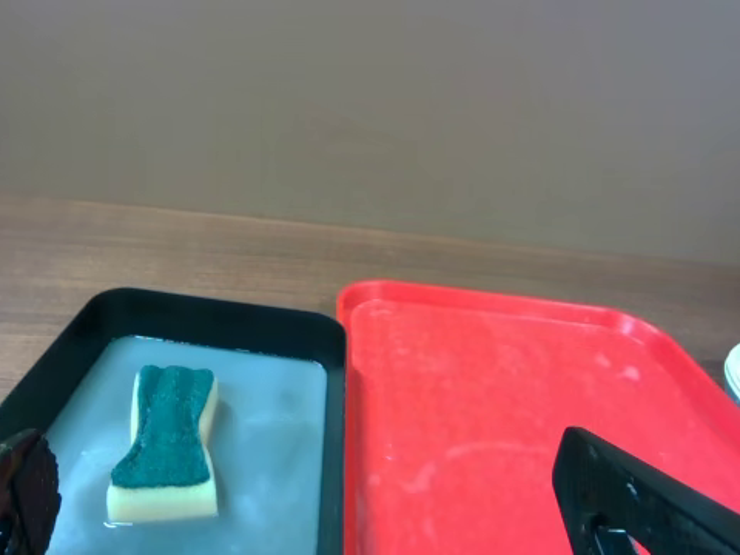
(1) Looking at the image, does the sponge seen at (162, 480) sit to the right of the end effector?
A: Yes
B: No
Solution: B
(2) To aim straight at the sponge seen at (162, 480), how far up or down in the end effector's frame should the gripper travel?
A: 13.0 cm up
B: 13.0 cm down
Solution: B
(3) Is the tray seen at (484, 369) left or right of the gripper, and by how much?
A: 14.5 cm right
B: 14.5 cm left
Solution: A
(4) Would moving the gripper 5 cm in its pointing direction leave it still before the sponge seen at (162, 480)?
A: No
B: Yes
Solution: B
